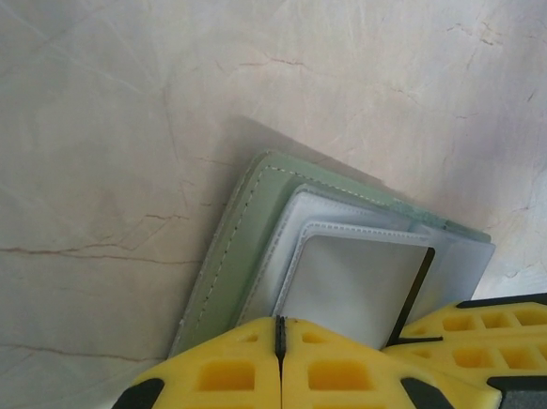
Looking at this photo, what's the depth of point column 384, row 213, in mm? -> about 110 mm
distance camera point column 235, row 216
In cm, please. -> about 8.1 cm
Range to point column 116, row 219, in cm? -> about 7.1 cm
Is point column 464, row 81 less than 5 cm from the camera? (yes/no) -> no
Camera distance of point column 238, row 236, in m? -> about 0.083 m
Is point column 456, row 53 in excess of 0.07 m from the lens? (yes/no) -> yes
